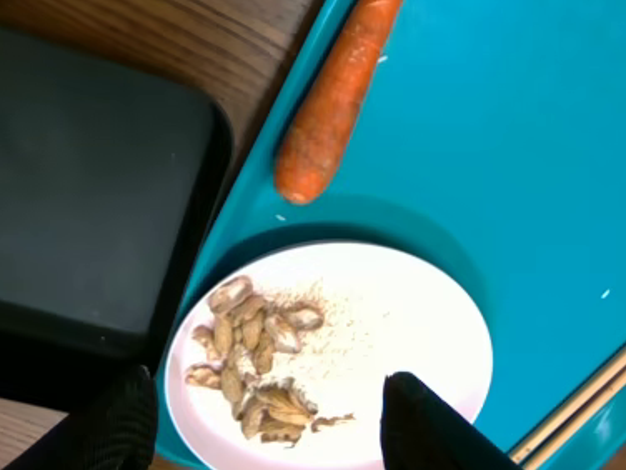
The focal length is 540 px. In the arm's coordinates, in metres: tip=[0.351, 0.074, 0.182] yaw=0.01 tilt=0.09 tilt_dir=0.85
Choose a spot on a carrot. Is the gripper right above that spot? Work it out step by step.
Carrot: at (323, 124)
Where the gripper would land: (247, 127)
Offset right in the picture ≈ 0.034 m
Offset up in the picture ≈ 0.008 m
Picture right, in the arm's axes = (cos(yaw), sin(yaw)) = (cos(0.01), sin(0.01)) = (1.000, 0.010)
Picture up, in the arm's axes = (-sin(yaw), cos(yaw)) = (-0.010, 1.000)
Move = offset right · picture right + offset up · picture up = 0.034 · (1.000, 0.010) + 0.008 · (-0.010, 1.000) = (0.034, 0.008) m
Goal = tip + move = (0.351, 0.074) + (0.034, 0.008) = (0.385, 0.082) m
Length of the move = √(0.034² + 0.008²) = 0.035 m
Lined up (within 0.02 m)? 0.035 ≥ 0.02, so no
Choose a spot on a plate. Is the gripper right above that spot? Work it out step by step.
Plate: at (408, 322)
Where the gripper would land: (247, 127)
Offset right in the picture ≈ 0.091 m
Offset up in the picture ≈ -0.111 m
Picture right, in the arm's axes = (cos(yaw), sin(yaw)) = (cos(0.01), sin(0.01)) = (1.000, 0.010)
Picture up, in the arm's axes = (-sin(yaw), cos(yaw)) = (-0.010, 1.000)
Move = offset right · picture right + offset up · picture up = 0.091 · (1.000, 0.010) + (-0.111) · (-0.010, 1.000) = (0.092, -0.110) m
Goal = tip + move = (0.351, 0.074) + (0.092, -0.110) = (0.443, -0.036) m
Length of the move = √(0.092² + (-0.110)²) = 0.143 m
Lined up (within 0.02 m)? 0.143 ≥ 0.02, so no
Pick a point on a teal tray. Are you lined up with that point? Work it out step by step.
Teal tray: at (575, 152)
Where the gripper would land: (247, 127)
Offset right in the picture ≈ 0.170 m
Offset up in the picture ≈ -0.013 m
Picture right, in the arm's axes = (cos(yaw), sin(yaw)) = (cos(0.01), sin(0.01)) = (1.000, 0.010)
Picture up, in the arm's axes = (-sin(yaw), cos(yaw)) = (-0.010, 1.000)
Move = offset right · picture right + offset up · picture up = 0.170 · (1.000, 0.010) + (-0.013) · (-0.010, 1.000) = (0.170, -0.011) m
Goal = tip + move = (0.351, 0.074) + (0.170, -0.011) = (0.521, 0.063) m
Length of the move = √(0.170² + (-0.011)²) = 0.170 m
Lined up (within 0.02 m)? 0.170 ≥ 0.02, so no
